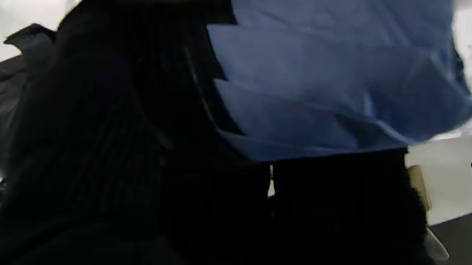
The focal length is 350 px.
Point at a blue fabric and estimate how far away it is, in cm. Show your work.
Position in the image: (338, 57)
Edges: (223, 68), (452, 15)
Size in the image = sqrt((452 - 223)^2 + (68 - 15)^2) = 235 px
Physical size: about 5.4 cm
Distance = focal length * physical size / size in the image = 350 * 5.4 / 235 = 8.0 cm
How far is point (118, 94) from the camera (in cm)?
7.5
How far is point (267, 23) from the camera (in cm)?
8.5
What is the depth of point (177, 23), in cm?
9.6
